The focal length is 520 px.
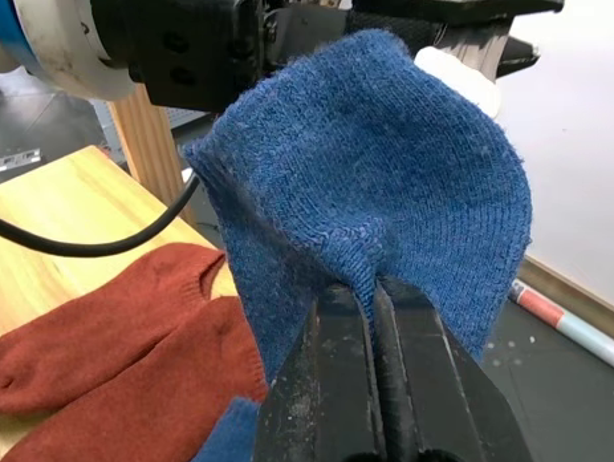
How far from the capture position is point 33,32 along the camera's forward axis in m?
0.130

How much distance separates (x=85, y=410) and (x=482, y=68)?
0.910ft

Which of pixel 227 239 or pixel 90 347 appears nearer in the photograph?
pixel 227 239

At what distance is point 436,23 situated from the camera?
0.132 metres

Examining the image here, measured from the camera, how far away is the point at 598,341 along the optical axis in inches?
39.41

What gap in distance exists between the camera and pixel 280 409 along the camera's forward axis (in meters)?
0.066

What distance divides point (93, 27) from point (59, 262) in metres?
0.317

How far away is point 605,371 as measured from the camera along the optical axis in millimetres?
1005

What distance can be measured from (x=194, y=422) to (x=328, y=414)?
0.829 ft

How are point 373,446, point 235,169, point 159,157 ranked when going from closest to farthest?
1. point 373,446
2. point 235,169
3. point 159,157

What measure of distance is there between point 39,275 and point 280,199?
0.355m

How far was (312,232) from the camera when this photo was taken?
0.346 feet

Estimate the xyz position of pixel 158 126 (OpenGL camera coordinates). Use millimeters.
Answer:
(-135, 94, -471)

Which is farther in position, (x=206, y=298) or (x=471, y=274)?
(x=206, y=298)

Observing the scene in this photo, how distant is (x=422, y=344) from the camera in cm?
7.2

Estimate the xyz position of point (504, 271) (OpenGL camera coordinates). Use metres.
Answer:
(0.043, -0.009, -0.113)

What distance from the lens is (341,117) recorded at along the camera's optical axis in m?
0.111

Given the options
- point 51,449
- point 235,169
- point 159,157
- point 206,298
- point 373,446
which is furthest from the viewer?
point 159,157

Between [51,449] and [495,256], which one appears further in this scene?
[51,449]

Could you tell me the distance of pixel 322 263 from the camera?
102 millimetres

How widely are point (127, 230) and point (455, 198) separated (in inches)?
14.63

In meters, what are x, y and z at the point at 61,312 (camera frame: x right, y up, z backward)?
(-0.171, -0.057, -0.360)

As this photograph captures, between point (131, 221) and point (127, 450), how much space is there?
0.711 ft
